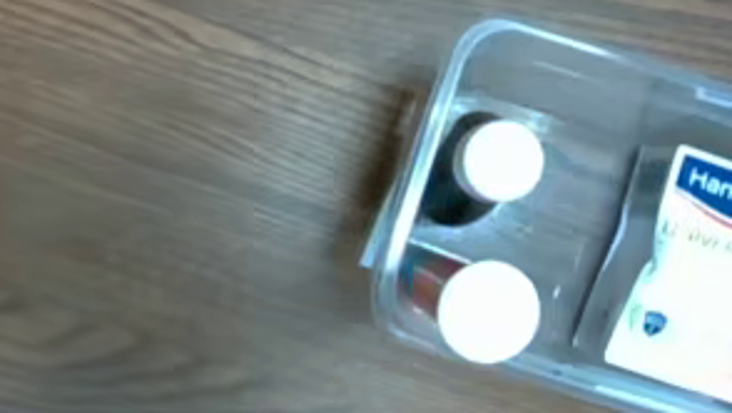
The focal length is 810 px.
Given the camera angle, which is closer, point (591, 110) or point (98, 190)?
point (98, 190)

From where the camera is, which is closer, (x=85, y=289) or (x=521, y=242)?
(x=85, y=289)

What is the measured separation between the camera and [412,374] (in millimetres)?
420

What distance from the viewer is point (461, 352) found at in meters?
0.275

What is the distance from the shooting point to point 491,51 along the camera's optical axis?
0.425 meters

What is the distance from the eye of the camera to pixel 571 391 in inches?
17.03

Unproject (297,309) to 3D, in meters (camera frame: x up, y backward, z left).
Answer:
(-0.053, -0.410, 0.036)

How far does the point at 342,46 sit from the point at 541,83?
4.09 inches

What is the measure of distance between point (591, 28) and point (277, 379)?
24.1 centimetres

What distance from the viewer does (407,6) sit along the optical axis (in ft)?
1.371

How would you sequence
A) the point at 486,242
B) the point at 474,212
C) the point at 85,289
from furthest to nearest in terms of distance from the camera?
the point at 486,242, the point at 85,289, the point at 474,212

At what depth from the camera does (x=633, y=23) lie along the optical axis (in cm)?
43.7

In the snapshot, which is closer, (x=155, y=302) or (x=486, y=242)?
(x=155, y=302)

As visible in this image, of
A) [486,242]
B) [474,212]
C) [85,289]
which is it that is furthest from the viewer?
[486,242]

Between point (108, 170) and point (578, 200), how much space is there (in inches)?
9.46

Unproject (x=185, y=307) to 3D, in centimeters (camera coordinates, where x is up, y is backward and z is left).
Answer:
(-5.1, -40.0, 9.2)

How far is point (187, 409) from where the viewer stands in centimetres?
40.1

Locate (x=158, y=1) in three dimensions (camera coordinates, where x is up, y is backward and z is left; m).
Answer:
(0.103, -0.397, 0.105)

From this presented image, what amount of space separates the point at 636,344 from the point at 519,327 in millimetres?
141

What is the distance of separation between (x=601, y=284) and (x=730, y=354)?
0.222ft

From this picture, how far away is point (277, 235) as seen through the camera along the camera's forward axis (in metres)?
0.408

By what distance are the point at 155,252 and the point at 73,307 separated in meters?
0.050

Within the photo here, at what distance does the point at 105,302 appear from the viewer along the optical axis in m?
0.394
